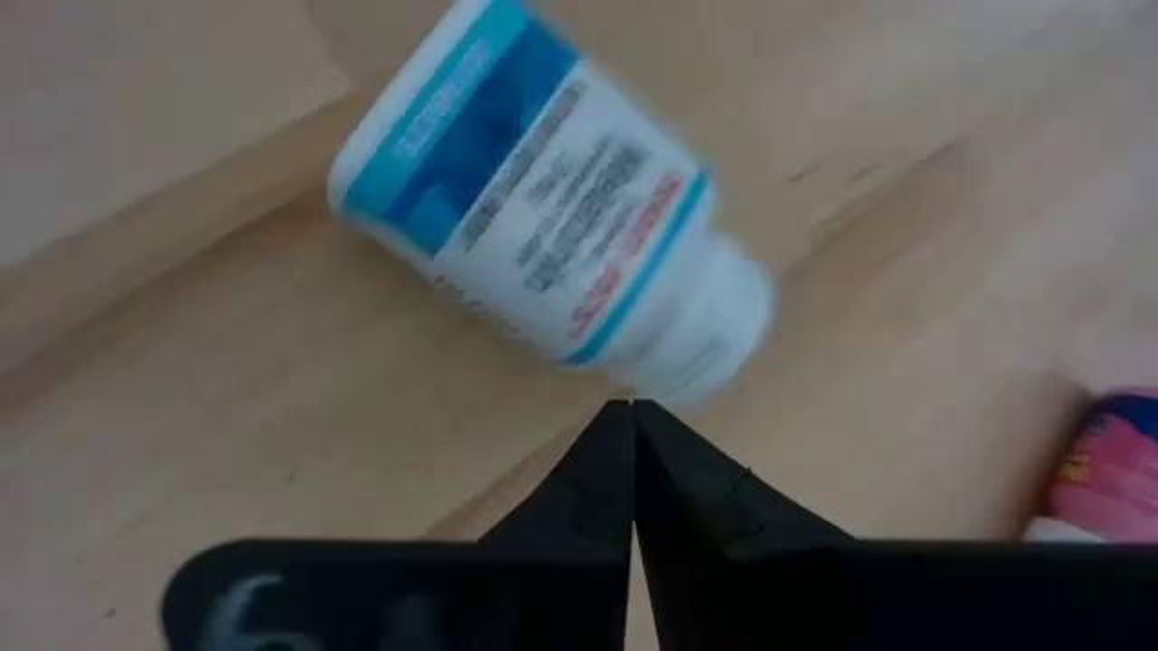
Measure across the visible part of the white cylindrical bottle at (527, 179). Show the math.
Physical span ≈ 8.7 cm
Endpoints: (392, 78), (754, 350)
Apparent span = √((754 − 392)² + (350 − 78)²) = 453 px
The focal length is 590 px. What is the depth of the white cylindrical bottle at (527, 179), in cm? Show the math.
Distance from the camera = focal length × physical span ÷ apparent span = 590 × 8.7 ÷ 453 = 11.3 cm
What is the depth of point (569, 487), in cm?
7.1
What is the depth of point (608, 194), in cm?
10.9
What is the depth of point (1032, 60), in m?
0.200
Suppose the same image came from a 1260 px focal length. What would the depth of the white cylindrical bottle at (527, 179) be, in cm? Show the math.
Distance from the camera = focal length × physical span ÷ apparent span = 1260 × 8.7 ÷ 453 = 24.2 cm
